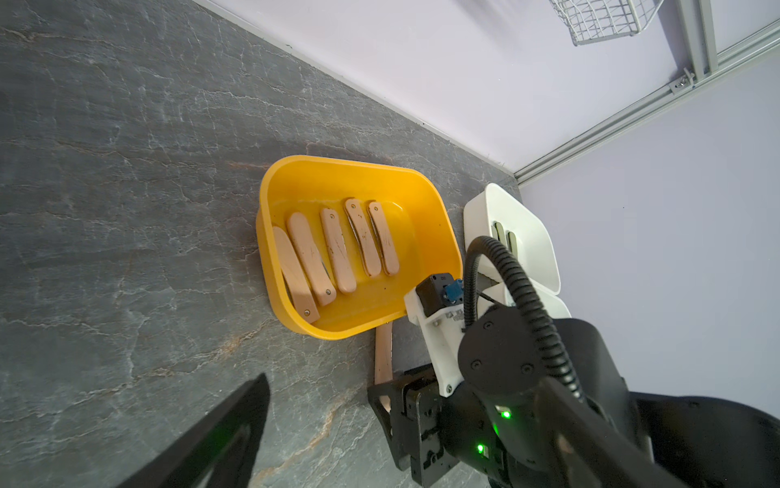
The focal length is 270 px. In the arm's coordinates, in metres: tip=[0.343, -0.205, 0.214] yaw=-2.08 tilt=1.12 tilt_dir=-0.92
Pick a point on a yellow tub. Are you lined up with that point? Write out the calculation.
Yellow tub: pixel (307, 184)
Spot straight below the gripper: (243, 401)
Offset right in the picture ≈ 0.008 m
Offset up in the picture ≈ 0.193 m
Picture right, in the arm's axes = (cos(yaw), sin(yaw)) = (cos(-2.08), sin(-2.08)) = (-0.487, -0.873)
Picture up, in the arm's axes = (-sin(yaw), cos(yaw)) = (0.873, -0.487)
Move = offset right * picture right + offset up * picture up = 0.008 * (-0.487, -0.873) + 0.193 * (0.873, -0.487) = (0.165, -0.101) m
New position = tip + move = (0.343, -0.205) + (0.165, -0.101) = (0.508, -0.306) m
Distance to move = sqrt(0.165^2 + (-0.101)^2) = 0.193 m
Lined up (within 0.02 m)? 0.193 >= 0.02, so no
